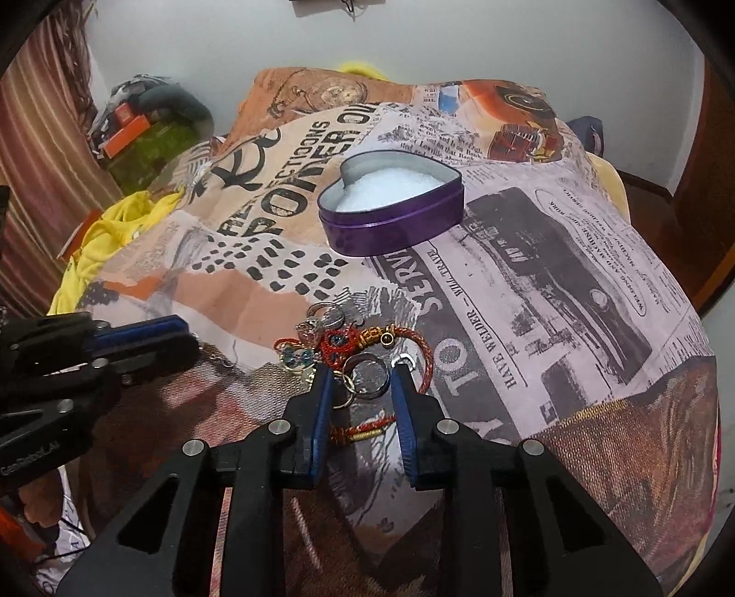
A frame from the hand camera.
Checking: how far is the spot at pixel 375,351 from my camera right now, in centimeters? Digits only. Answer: 13.7
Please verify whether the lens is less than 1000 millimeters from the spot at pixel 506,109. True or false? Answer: True.
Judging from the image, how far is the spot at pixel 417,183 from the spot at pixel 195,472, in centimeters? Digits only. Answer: 20.9
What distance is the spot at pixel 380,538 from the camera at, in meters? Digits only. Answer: 0.079
